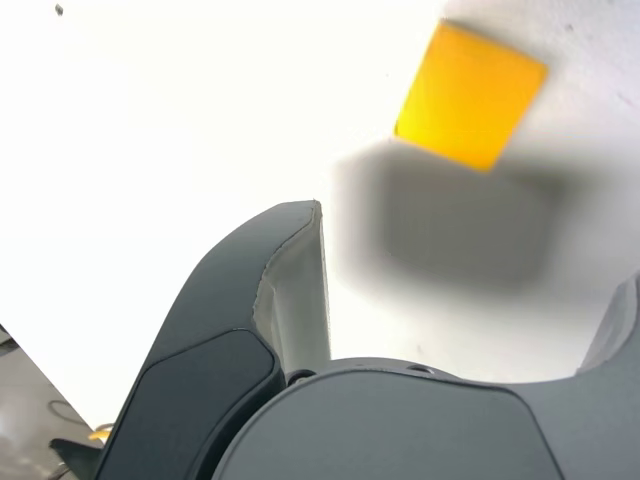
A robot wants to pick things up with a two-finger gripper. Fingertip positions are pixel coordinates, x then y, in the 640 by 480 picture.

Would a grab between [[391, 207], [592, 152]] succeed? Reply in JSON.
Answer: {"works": false, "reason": "misses"}

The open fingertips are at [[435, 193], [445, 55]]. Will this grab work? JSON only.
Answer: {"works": false, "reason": "finger_hits_object"}

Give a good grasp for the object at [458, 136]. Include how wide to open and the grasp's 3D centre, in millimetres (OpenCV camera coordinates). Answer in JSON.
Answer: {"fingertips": [[390, 59], [532, 115]], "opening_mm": 63, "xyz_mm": [59, -63, 160]}

